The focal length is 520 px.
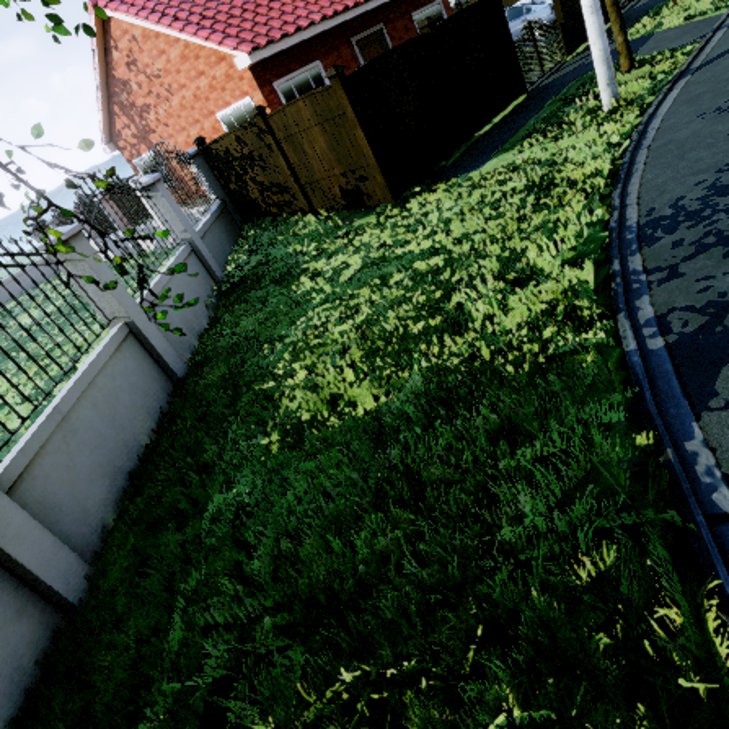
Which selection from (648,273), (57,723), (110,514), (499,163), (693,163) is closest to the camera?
(57,723)

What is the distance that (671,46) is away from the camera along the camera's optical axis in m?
11.2

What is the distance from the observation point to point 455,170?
10.7 m

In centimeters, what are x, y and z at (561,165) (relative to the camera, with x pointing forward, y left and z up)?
(812, -320, 322)

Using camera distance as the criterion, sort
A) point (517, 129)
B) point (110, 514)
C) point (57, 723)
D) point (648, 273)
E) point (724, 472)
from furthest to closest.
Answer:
point (517, 129) → point (110, 514) → point (648, 273) → point (57, 723) → point (724, 472)

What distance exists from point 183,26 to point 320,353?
12.7 m

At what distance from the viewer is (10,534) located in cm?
452

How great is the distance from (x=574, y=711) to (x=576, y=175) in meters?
7.08

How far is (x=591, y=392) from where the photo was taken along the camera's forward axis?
4057 mm

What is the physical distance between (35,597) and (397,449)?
129 inches

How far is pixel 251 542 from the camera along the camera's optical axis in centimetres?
429

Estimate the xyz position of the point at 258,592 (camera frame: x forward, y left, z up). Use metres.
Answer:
(3.68, 0.71, -1.55)

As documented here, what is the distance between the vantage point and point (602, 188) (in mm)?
6791

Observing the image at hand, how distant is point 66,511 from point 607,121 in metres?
9.91

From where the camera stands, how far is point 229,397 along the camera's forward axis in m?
6.85

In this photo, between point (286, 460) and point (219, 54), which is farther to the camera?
point (219, 54)

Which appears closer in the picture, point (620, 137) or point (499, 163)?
point (620, 137)

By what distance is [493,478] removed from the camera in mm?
3756

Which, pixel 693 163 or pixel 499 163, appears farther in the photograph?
pixel 499 163

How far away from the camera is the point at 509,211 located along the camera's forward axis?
7.39 metres

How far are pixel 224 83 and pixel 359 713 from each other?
53.3 ft

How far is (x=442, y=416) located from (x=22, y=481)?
383cm

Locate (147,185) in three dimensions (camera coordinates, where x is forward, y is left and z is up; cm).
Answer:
(1004, 404, 339)
